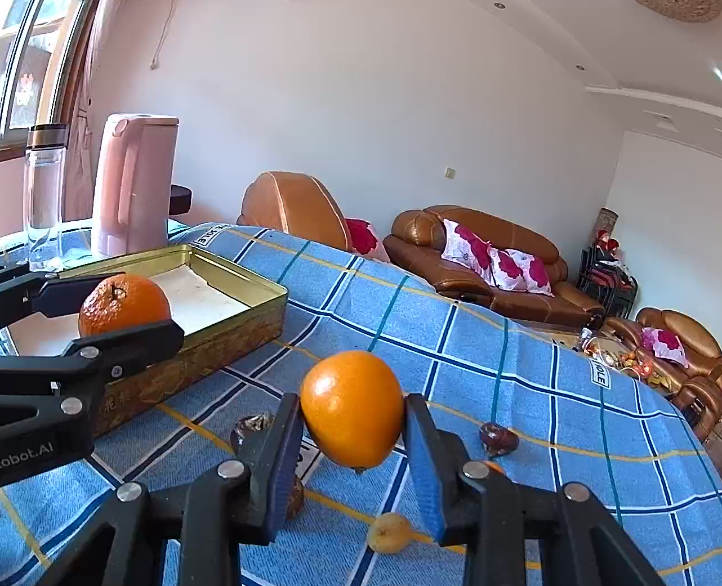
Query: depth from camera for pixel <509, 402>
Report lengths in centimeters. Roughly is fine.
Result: Looks like 35 cm.
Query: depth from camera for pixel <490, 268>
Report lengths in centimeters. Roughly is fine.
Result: Looks like 242 cm.
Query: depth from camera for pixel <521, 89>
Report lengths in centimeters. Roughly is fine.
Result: Looks like 261 cm.
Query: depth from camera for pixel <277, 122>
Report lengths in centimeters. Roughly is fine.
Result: Looks like 221 cm.
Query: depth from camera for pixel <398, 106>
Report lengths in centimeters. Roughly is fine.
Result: Looks like 241 cm.
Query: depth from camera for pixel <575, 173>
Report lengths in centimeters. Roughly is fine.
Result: Looks like 318 cm.
